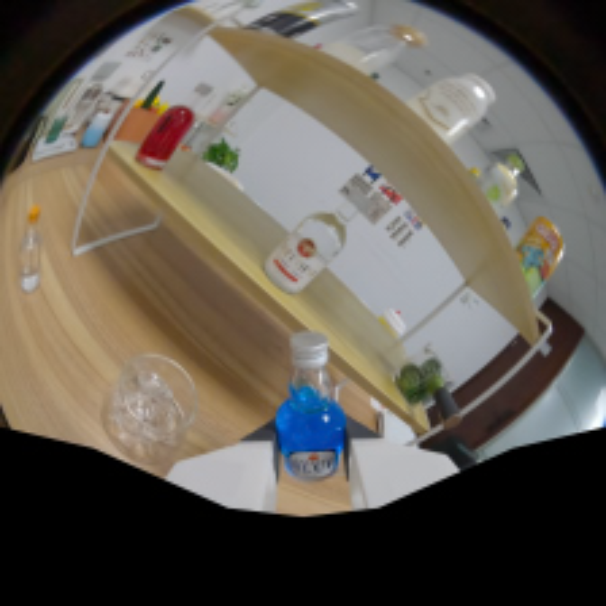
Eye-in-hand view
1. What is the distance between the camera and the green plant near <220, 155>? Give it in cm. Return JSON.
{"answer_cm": 109.8}
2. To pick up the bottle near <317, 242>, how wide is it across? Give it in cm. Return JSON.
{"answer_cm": 3.5}
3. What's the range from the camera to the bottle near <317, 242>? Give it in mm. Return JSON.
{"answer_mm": 166}
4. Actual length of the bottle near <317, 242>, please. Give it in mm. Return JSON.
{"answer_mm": 84}
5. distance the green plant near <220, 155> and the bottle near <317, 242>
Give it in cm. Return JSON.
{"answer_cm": 132.8}
